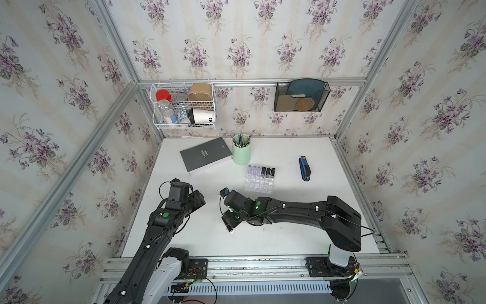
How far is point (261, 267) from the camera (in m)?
0.762
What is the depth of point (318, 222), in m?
0.466
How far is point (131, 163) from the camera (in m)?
0.944
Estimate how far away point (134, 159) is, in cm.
97.5
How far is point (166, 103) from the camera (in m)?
0.875
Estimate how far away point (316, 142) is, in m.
1.207
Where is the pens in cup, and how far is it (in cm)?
(240, 143), 104.4 cm
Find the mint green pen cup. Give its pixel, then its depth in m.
(241, 145), 0.950 m
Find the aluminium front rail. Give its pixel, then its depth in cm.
(283, 267), 76.1 cm
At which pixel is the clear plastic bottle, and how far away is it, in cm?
(165, 107), 85.8 cm
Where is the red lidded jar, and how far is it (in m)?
(161, 94), 0.933 m
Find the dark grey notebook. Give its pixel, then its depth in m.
(194, 157), 1.073 m
